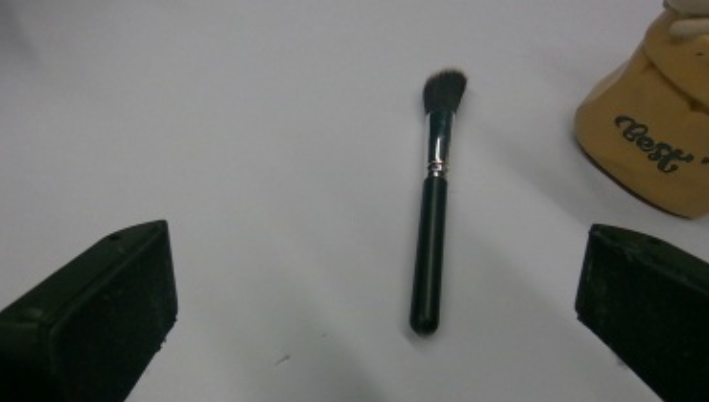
<question>Depth estimate for point (419, 85), please. (Unit: cm)</question>
<answer>25.5</answer>
<question>What is the depth value of point (547, 291)? (Unit: cm)</question>
<answer>18.3</answer>
<question>How far into the scene is point (383, 320), counting from the camera? (Unit: cm)</question>
<answer>17.5</answer>
<question>I need to know: is point (142, 301) over 20 centimeters from the camera? Return a boolean.</question>
<answer>false</answer>
<question>distance camera point (104, 372)
(Unit: cm)</question>
<answer>6.2</answer>
